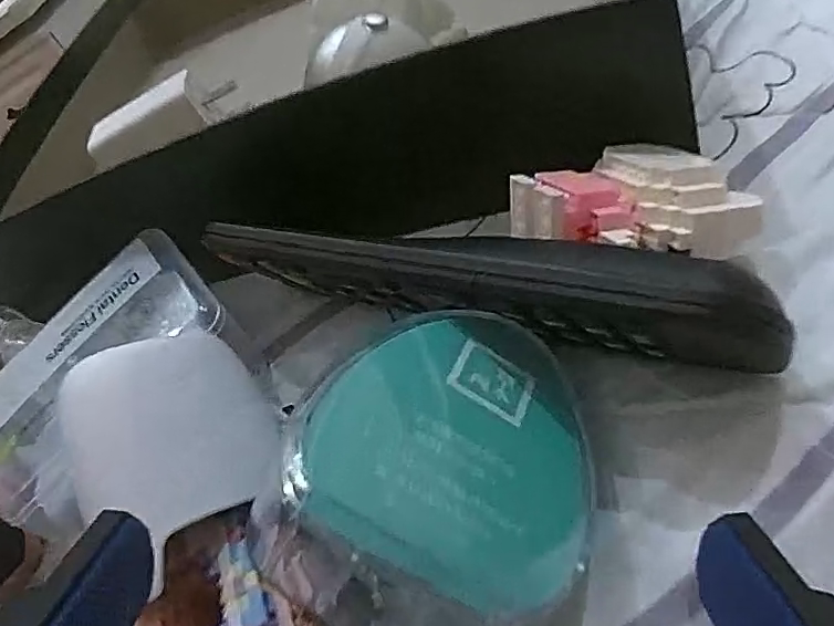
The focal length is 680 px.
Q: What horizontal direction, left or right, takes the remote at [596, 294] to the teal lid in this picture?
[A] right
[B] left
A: [B] left
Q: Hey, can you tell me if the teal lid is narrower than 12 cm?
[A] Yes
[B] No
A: [A] Yes
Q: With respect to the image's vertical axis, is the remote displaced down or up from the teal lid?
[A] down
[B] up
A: [B] up
